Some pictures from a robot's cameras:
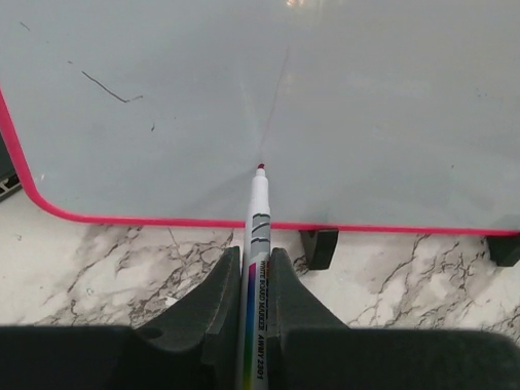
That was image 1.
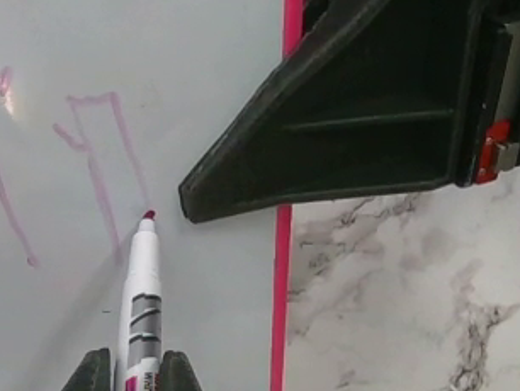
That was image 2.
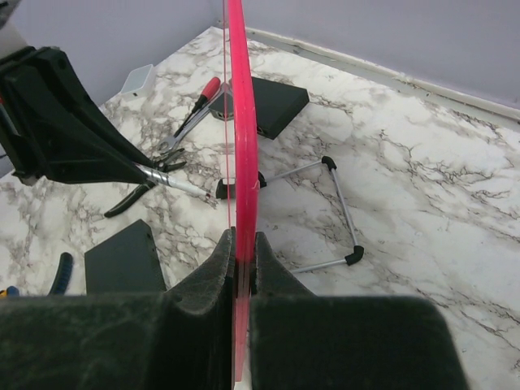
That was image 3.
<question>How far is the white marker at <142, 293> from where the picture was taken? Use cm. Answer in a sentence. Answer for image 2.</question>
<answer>The z-distance from the camera to the white marker at <142, 293> is 15.8 cm.</answer>
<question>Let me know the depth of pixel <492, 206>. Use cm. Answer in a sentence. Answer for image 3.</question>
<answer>Pixel <492, 206> sits 33.8 cm from the camera.</answer>
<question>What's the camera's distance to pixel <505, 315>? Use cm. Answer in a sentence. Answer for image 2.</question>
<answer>Looking through the camera, pixel <505, 315> is about 40.5 cm away.</answer>
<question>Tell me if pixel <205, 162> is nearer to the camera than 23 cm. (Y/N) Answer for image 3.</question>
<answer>N</answer>
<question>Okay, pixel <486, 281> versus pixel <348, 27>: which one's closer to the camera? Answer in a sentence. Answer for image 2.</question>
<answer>Between pixel <486, 281> and pixel <348, 27>, the one more in the foreground is pixel <348, 27>.</answer>
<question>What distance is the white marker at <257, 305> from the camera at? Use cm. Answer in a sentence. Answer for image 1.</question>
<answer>From the look of it, the white marker at <257, 305> is 11.0 cm from the camera.</answer>
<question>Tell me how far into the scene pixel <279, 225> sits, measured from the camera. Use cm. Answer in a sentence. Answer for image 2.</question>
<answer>From where the picture was taken, pixel <279, 225> is about 22.5 cm away.</answer>
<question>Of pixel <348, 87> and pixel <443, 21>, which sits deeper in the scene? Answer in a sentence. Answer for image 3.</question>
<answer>When pixel <348, 87> and pixel <443, 21> are compared by camera distance, the farther is pixel <348, 87>.</answer>
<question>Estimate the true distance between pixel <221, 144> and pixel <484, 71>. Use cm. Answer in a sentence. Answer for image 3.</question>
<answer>Pixel <484, 71> lies at a distance from pixel <221, 144> of about 39.8 cm.</answer>
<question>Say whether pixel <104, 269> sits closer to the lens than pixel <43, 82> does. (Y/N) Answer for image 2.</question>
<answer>N</answer>
